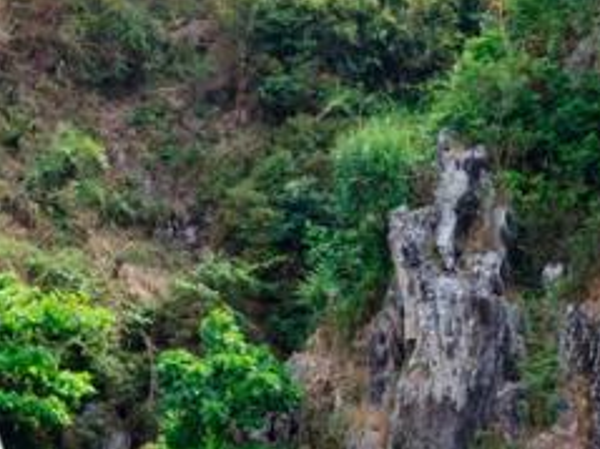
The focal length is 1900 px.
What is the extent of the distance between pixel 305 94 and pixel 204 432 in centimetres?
1625

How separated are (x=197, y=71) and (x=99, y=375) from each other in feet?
53.3

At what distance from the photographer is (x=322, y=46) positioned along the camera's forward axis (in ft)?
212

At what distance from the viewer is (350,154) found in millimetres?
55082

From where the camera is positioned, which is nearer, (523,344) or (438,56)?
(523,344)

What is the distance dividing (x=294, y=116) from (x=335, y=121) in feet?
5.17

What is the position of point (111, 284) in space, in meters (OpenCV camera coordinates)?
(-5.84, 1.86, 58.78)

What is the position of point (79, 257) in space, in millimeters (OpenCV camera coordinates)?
(-6821, 992, 58439)

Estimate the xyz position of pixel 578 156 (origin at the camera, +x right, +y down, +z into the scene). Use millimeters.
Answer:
(7298, -1755, 51038)

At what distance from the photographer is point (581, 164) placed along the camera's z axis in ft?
168

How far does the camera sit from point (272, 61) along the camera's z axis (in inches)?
2569

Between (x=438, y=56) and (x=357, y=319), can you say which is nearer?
(x=357, y=319)

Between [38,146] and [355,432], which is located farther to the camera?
[38,146]

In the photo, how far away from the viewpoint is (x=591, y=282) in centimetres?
4986

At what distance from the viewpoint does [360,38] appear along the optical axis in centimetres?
6409

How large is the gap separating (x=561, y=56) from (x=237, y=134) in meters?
15.6

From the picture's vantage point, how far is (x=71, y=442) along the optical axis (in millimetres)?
53802

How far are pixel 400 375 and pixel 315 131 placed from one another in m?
13.6

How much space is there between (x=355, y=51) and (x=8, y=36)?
11726 mm

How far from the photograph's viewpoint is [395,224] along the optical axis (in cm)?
5269

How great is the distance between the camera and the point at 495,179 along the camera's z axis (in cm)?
5201
